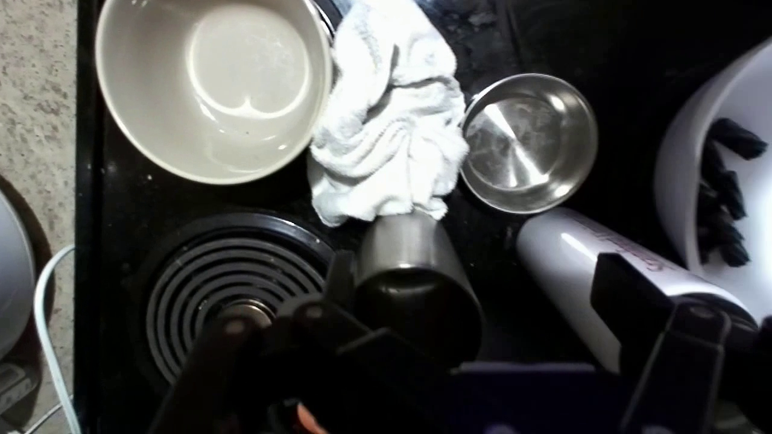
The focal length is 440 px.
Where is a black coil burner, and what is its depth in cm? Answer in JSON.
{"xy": [250, 263], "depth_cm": 40.9}
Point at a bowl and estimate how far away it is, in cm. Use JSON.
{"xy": [529, 127], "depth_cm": 37.3}
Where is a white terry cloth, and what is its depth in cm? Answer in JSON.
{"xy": [389, 148], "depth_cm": 31.0}
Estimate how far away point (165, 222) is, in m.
0.410
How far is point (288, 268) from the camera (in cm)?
40.6
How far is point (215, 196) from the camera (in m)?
0.404
